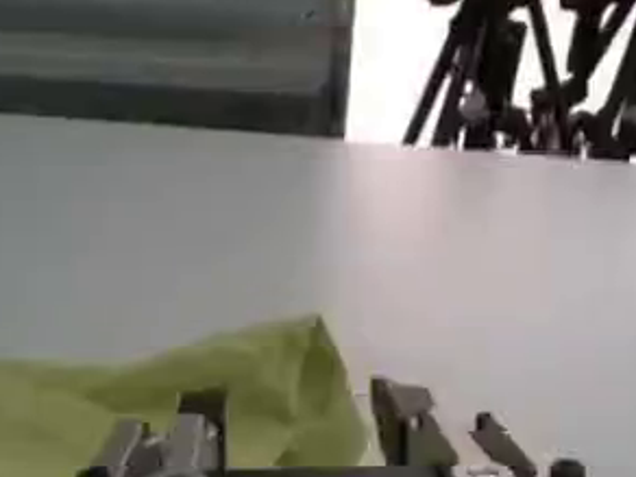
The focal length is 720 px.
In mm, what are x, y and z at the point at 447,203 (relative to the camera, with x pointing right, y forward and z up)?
(89, 506, 24)

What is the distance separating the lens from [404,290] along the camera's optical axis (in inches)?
15.56

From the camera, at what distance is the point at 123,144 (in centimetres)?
56.9

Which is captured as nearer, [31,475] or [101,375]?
[31,475]

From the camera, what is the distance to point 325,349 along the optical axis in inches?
12.13

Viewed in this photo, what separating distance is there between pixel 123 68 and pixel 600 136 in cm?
76.3

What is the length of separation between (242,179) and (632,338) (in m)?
0.279

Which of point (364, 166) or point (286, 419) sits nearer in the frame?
point (286, 419)

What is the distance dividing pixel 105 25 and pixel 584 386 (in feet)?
3.756

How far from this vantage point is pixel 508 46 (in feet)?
3.393

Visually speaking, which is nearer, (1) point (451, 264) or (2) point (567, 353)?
(2) point (567, 353)

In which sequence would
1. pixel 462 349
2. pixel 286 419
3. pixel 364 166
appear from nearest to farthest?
pixel 286 419, pixel 462 349, pixel 364 166

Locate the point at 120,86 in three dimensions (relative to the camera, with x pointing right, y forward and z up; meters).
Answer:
(-0.386, 1.400, 0.297)

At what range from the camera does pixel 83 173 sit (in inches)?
20.19

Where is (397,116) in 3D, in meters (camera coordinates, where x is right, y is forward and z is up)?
(0.161, 1.487, 0.248)

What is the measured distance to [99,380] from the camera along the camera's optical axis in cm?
30.4

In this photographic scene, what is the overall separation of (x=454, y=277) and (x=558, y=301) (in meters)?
0.057

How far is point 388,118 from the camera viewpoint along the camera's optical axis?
149.0 centimetres

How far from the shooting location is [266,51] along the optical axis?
1.143 metres

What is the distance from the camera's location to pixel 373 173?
548 millimetres

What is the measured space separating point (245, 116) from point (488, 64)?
538mm

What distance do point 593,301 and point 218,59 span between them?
808 mm

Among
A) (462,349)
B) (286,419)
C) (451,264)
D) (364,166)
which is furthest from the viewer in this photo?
(364,166)
